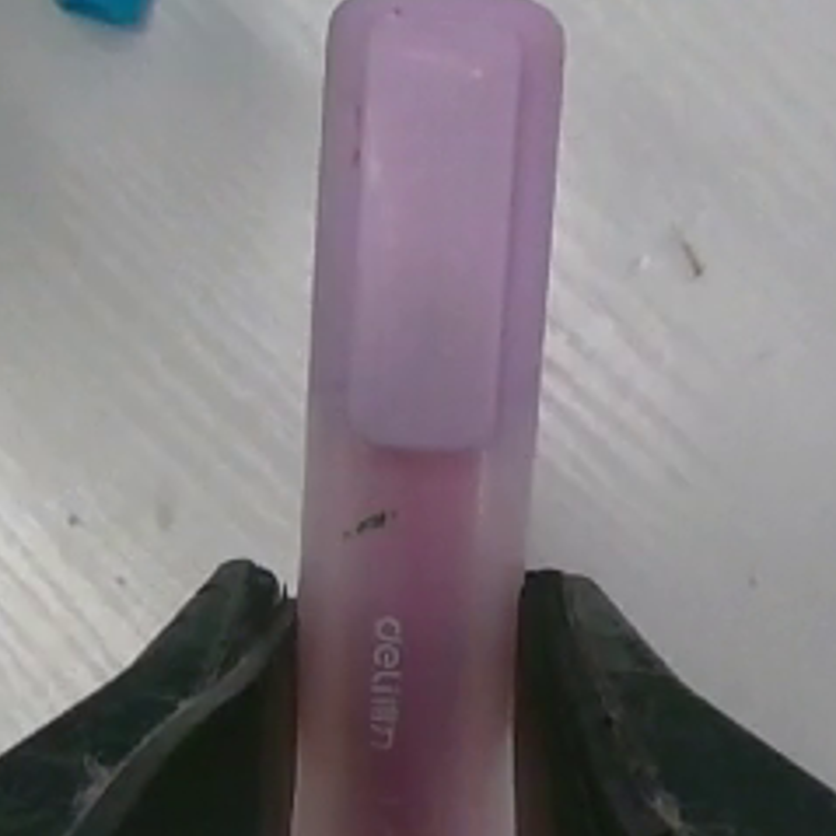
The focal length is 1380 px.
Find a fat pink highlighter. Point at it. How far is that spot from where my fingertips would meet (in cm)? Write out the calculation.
Where the fingertips would meet: pixel (408, 606), depth ≈ 14.9 cm
Fat pink highlighter: pixel (431, 764), depth ≈ 13.9 cm
Forward = object depth - fingertip depth = 13.9 - 14.9 = -1.0 cm
Right of the fingertips ≈ 0.3 cm
Down from the fingertips ≈ 1.5 cm
Total distance = sqrt(forward^2 + right^2 + down^2) = sqrt((-1.0)^2 + 0.3^2 + 1.5^2) = 1.8 cm
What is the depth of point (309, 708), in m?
0.139
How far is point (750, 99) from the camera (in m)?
0.209
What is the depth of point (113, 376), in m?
0.209
